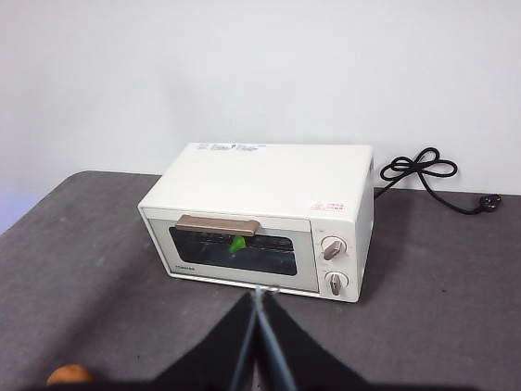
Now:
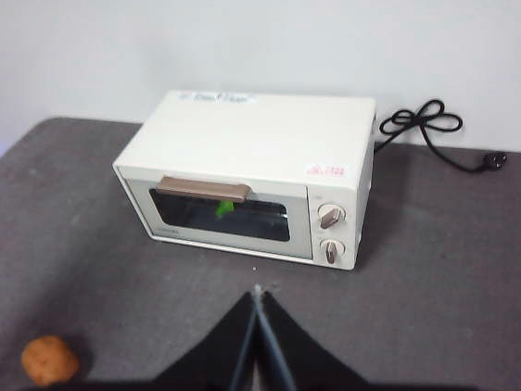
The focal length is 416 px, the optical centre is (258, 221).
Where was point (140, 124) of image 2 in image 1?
[161, 175]
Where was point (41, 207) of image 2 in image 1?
[69, 250]
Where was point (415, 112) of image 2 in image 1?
[413, 159]
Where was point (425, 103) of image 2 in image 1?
[421, 151]
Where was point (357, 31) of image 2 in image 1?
[355, 90]
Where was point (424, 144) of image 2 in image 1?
[423, 188]
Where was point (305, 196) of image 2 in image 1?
[309, 230]
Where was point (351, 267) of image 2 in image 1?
[356, 299]
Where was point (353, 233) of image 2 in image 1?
[355, 264]
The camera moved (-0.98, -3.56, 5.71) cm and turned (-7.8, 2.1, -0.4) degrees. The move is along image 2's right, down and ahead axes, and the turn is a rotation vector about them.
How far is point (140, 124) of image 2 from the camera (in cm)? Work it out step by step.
Same point in image 1: (161, 175)
Lens distortion: small
Corrected for the turn = (161, 175) rotated by (7.8, -2.1, 0.4) degrees = (143, 115)
Shift in y = 115 − 124 = -9 px, too small to triangulate
Estimated depth ≈ 103.7 cm
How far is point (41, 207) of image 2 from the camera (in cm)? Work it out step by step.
Same point in image 1: (69, 250)
Lens distortion: small
Corrected for the turn = (69, 250) rotated by (7.8, -2.1, 0.4) degrees = (50, 192)
Shift in y = 192 − 207 = -15 px
Pixels from centre = 192 − 221 = -29 px
Depth = (focal length × move down − pixels from centre × move ahead) ÷ shift = (416 × (-3.56) − (-29) × 5.71) ÷ (-15) = (-1480.96 − (-165.59)) ÷ (-15) = -1315.37 ÷ (-15) = 87.7 cm
